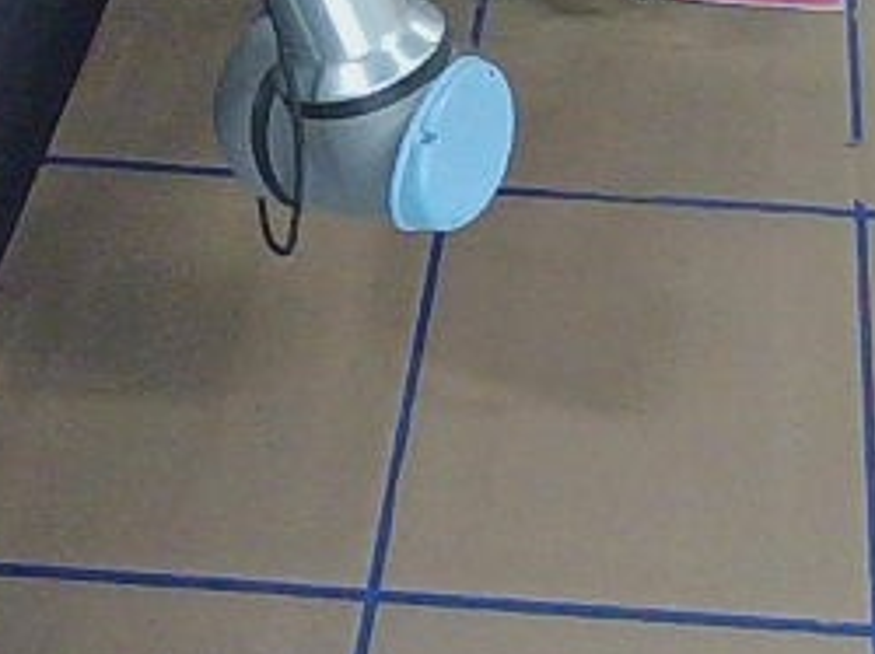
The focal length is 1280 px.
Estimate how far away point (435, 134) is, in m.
0.81
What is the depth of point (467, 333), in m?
1.16
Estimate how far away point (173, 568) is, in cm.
103.3
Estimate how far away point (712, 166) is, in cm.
126.9
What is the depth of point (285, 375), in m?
1.13
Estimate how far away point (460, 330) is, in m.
1.16
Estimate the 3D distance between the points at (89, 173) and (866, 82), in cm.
78.6
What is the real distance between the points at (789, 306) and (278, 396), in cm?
46.3
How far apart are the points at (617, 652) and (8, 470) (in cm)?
53.4
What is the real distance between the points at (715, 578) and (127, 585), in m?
0.47
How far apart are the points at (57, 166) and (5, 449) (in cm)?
30.6
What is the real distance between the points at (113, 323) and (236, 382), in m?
0.14
